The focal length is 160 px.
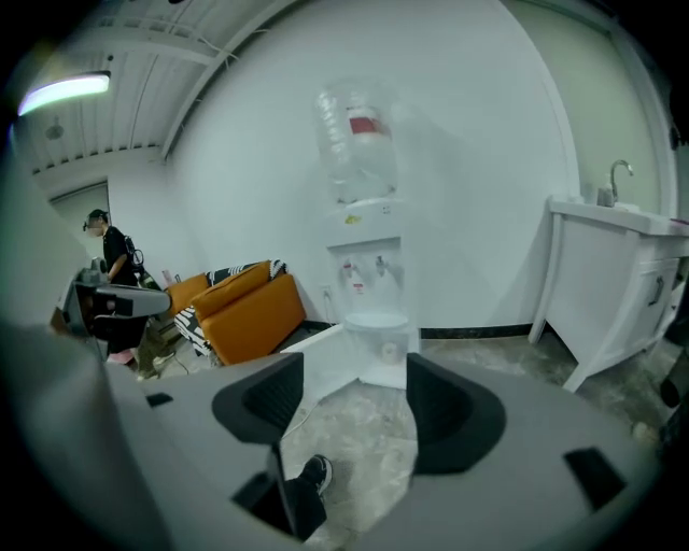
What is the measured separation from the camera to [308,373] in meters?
0.65

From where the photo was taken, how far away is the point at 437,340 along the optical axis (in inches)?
35.83

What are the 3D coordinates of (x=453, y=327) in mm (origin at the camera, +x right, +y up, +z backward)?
(633, -317, -853)

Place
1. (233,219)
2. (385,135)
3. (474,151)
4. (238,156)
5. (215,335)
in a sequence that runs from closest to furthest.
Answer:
(385,135) < (474,151) < (215,335) < (238,156) < (233,219)

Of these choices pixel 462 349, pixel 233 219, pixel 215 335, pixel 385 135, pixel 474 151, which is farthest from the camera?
pixel 233 219

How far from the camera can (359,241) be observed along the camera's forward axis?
485 millimetres

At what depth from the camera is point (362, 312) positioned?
61.8cm

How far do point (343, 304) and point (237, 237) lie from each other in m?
1.29

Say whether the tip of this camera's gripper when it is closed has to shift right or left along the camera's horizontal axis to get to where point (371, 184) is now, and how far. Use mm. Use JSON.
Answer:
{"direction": "right", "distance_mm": 83}

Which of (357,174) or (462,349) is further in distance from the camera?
(462,349)

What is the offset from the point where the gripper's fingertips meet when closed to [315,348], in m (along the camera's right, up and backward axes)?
(-0.128, -0.253, -0.531)

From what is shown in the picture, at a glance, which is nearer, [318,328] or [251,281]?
[251,281]

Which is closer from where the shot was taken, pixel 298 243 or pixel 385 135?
pixel 385 135

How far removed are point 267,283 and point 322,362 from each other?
658mm

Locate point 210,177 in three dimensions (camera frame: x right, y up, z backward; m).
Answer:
(-1.387, 0.987, -1.192)

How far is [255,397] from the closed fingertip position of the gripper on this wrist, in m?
0.07

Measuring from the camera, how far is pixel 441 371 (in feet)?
0.22

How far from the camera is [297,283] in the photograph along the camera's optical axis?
1.21m

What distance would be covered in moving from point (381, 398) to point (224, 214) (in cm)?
188.5

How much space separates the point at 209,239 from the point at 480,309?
2568mm

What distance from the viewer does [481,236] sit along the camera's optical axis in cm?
62.5

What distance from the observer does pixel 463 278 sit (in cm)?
73.3

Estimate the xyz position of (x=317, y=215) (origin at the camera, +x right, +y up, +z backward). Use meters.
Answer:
(-0.187, 0.353, -0.924)

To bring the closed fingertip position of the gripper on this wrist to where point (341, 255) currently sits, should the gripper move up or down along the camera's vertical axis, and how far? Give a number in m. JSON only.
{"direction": "up", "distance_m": 0.118}

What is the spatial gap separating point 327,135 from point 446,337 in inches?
46.98

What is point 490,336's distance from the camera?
2.541 ft

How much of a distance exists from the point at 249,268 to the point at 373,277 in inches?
31.67
